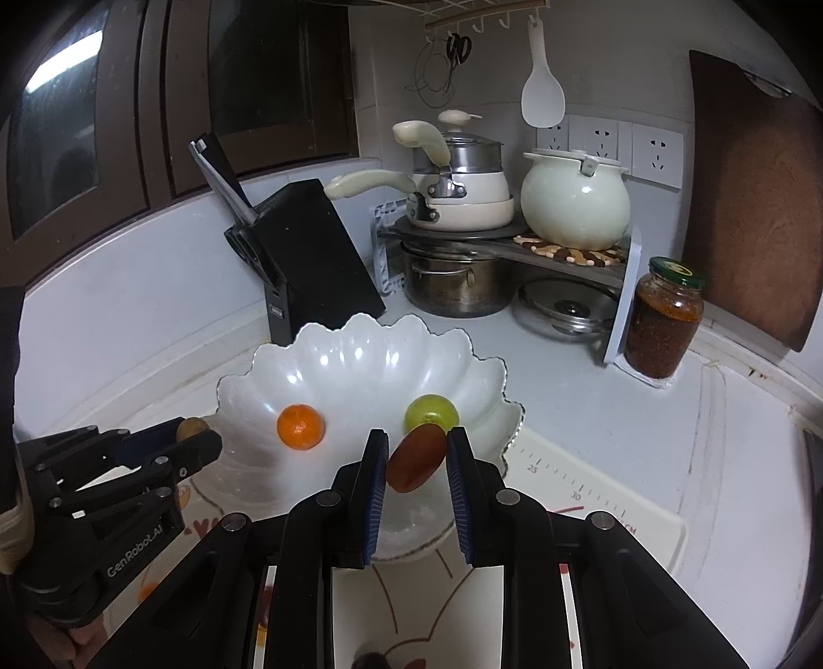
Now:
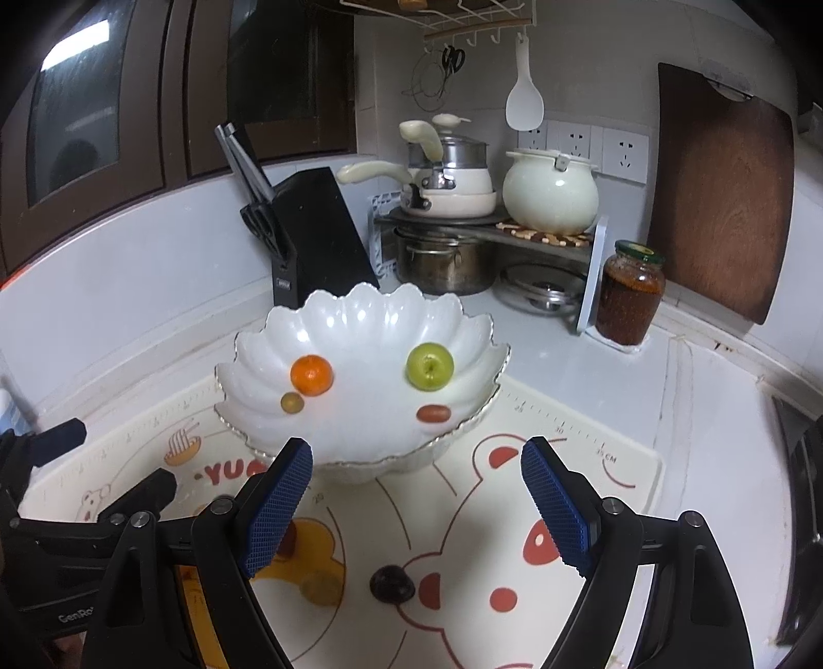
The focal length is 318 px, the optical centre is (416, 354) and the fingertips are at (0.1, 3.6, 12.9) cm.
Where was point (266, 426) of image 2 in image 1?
[246, 489]
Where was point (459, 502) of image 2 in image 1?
[455, 584]
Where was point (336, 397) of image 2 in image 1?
[328, 449]
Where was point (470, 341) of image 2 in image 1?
[479, 391]
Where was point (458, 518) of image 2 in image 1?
[452, 603]
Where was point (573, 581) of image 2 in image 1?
out of view
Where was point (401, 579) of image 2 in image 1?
[382, 666]
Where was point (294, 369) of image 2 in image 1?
[280, 423]
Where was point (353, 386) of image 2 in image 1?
[348, 435]
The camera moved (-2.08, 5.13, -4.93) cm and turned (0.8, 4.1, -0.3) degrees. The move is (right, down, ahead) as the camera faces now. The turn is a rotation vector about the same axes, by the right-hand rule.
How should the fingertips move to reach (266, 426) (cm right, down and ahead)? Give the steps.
Same point in image 1: (246, 489)
Lens distortion: too large to triangulate
Depth by eye ≈ 27.4 cm
Right of the camera ≈ -14.3 cm
Down from the camera ≈ 6.9 cm
From the fingertips = (right, down, depth) − fingertips = (-14.3, 6.9, 27.4) − (0.1, 3.6, 12.9) = (-14.4, 3.3, 14.5) cm
Between the fingers? no
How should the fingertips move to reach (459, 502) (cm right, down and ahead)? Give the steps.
Same point in image 1: (455, 584)
Lens distortion: too large to triangulate
Depth by eye ≈ 23.4 cm
Right of the camera ≈ 3.5 cm
Down from the camera ≈ 11.9 cm
From the fingertips = (right, down, depth) − fingertips = (3.5, 11.9, 23.4) − (0.1, 3.6, 12.9) = (3.4, 8.3, 10.5) cm
Between the fingers? no
